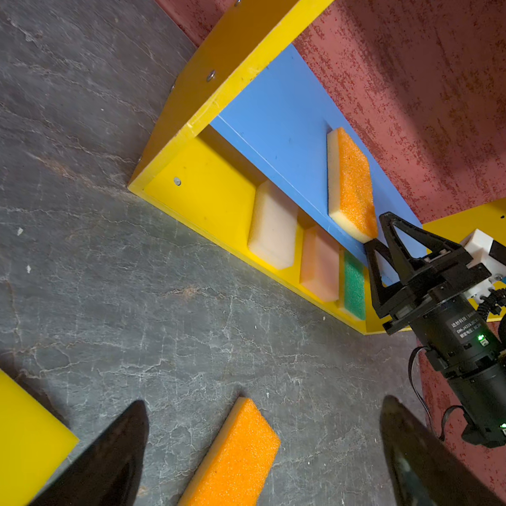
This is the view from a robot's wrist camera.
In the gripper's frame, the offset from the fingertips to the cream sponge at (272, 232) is 15 mm to the right, 69 mm down and 304 mm forward.
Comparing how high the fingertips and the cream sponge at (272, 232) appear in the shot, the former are lower.
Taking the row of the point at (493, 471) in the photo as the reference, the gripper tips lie above it.
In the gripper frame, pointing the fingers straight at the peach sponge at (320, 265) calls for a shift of 96 mm to the right and 138 mm down.
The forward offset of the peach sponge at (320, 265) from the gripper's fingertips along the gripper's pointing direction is 342 mm.
